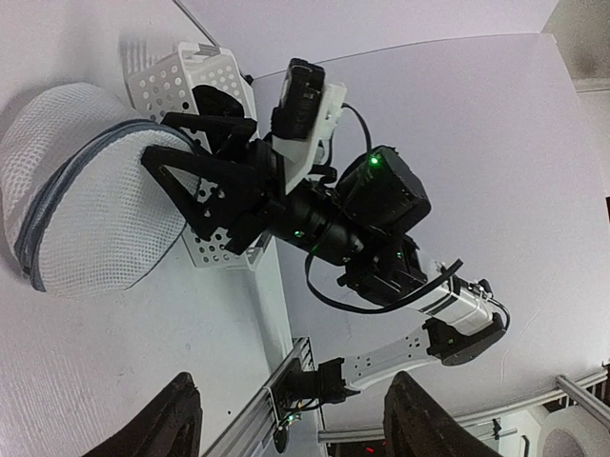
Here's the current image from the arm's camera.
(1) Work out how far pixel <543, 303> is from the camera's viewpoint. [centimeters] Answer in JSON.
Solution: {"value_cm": 67.6}
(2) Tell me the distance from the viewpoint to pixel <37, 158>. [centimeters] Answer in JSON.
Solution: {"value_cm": 16.0}
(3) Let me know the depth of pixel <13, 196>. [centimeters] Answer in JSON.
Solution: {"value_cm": 14.5}
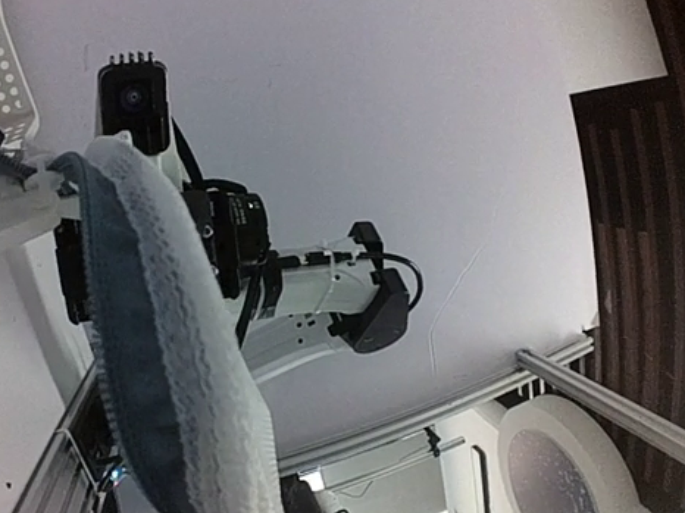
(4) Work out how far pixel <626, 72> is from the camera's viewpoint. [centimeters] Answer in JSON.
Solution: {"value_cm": 158.9}
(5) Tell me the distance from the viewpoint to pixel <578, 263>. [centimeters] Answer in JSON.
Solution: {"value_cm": 96.4}
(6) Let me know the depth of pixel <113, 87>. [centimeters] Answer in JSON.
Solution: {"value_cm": 22.6}
